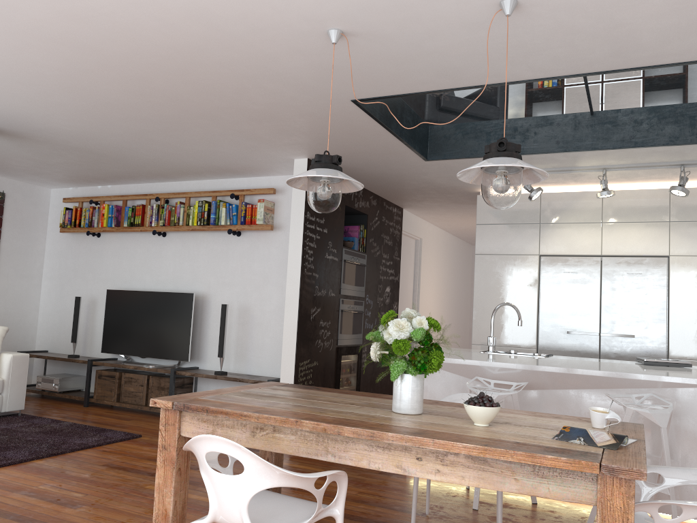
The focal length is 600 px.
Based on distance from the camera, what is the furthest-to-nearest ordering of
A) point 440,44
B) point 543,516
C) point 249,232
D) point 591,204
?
point 249,232
point 591,204
point 543,516
point 440,44

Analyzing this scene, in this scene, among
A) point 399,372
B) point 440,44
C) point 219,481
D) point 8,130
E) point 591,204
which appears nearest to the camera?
point 219,481

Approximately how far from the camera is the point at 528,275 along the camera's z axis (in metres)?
5.94

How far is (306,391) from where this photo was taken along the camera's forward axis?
10.1ft

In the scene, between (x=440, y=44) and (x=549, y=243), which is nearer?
(x=440, y=44)

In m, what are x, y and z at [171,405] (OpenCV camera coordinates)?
(-0.74, 0.60, 2.52)

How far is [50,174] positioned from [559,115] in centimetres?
536

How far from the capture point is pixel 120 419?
19.4 feet

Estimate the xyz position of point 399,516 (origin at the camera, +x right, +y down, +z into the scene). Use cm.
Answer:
(30, 146, 347)

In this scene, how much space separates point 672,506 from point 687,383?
0.75 m

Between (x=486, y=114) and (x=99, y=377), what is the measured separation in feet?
15.6

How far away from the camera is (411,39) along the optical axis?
2989 millimetres

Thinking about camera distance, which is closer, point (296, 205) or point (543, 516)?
point (543, 516)

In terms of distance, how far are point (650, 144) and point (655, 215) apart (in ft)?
4.15

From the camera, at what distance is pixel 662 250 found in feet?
17.9

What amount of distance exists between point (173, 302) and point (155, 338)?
17.2 inches

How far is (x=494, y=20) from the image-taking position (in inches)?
108

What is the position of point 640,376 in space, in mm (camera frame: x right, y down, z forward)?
(1801, 708, 3727)

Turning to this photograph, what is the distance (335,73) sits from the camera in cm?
345

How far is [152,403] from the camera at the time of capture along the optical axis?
2562mm

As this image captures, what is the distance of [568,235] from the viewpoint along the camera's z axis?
19.1ft

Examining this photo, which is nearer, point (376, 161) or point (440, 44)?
point (440, 44)

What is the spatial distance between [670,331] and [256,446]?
14.4 feet
